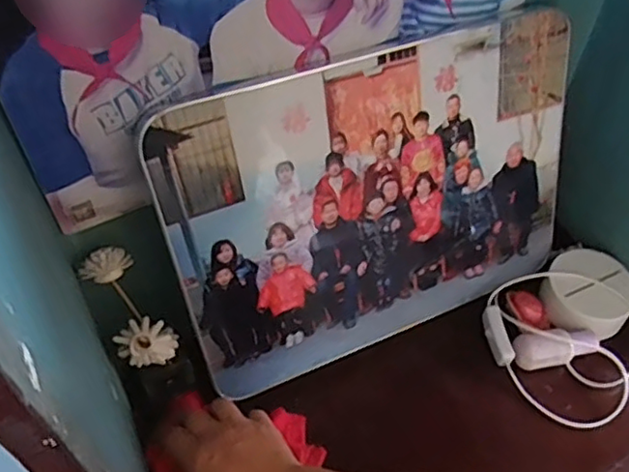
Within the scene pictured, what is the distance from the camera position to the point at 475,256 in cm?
65.4

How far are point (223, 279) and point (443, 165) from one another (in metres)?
0.224

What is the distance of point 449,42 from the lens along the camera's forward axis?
1.706 feet

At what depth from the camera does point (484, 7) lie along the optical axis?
20.83 inches

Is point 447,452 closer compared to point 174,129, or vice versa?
point 174,129

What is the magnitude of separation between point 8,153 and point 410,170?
0.321 meters

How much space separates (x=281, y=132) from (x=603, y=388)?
0.411 meters

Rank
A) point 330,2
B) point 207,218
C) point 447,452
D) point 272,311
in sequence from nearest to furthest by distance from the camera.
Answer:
point 330,2 < point 207,218 < point 272,311 < point 447,452

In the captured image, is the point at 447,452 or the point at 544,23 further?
the point at 447,452

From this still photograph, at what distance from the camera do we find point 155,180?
0.472m

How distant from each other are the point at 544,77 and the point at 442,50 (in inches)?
4.92

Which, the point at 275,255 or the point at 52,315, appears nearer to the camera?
the point at 52,315

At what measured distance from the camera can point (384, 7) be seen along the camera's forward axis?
0.482 meters

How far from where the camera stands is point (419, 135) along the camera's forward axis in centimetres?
55.1

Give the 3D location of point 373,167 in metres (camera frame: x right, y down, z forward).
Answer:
(0.052, -0.059, 0.547)

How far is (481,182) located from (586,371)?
225 mm

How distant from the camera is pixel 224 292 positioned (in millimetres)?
545

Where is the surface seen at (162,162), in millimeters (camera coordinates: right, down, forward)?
(-111, -54, 468)

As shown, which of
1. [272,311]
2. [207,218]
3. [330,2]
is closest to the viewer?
[330,2]

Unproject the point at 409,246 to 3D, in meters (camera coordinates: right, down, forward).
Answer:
(0.092, 0.010, 0.608)

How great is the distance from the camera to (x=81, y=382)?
48.2 centimetres

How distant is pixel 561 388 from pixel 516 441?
7.3cm

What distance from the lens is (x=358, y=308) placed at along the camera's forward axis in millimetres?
621
